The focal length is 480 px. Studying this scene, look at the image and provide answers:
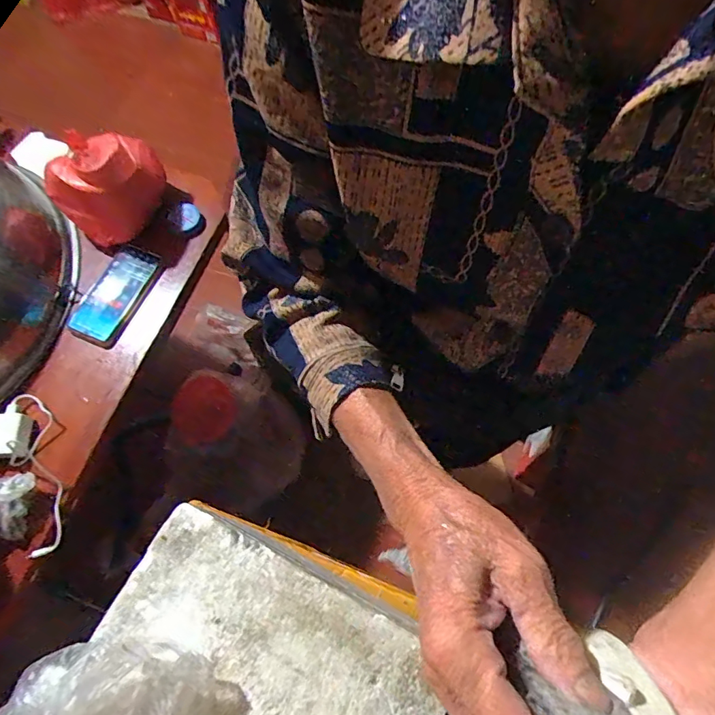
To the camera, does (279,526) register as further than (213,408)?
Yes

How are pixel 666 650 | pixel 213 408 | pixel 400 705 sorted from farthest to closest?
pixel 213 408, pixel 400 705, pixel 666 650

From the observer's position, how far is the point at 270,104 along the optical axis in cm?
24.2

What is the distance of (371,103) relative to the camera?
21.7cm

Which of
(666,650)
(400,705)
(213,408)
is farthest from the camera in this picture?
(213,408)

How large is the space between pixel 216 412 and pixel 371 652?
2.010ft

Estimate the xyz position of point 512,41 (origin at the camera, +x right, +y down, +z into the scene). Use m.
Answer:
(0.048, -0.098, 0.149)

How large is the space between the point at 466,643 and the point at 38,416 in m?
0.72

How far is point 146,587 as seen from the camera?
0.42 metres

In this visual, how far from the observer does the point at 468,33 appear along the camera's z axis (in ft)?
0.51

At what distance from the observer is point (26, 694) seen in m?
0.34

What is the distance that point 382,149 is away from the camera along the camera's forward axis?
9.13 inches

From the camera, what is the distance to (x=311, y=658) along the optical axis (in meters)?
0.39

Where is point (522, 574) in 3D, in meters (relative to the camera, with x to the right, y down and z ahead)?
(0.071, 0.093, 0.208)

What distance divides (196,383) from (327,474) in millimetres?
448

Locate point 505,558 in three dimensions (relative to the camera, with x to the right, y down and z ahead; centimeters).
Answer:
(6.5, 8.8, 21.2)

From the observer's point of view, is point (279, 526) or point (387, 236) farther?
point (279, 526)

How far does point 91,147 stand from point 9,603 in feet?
2.15

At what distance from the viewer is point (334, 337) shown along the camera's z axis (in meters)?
0.33

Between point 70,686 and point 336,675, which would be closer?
point 70,686

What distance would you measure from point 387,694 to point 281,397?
0.73m

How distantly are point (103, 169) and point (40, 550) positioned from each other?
54.1 centimetres

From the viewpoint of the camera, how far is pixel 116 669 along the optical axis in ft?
1.13
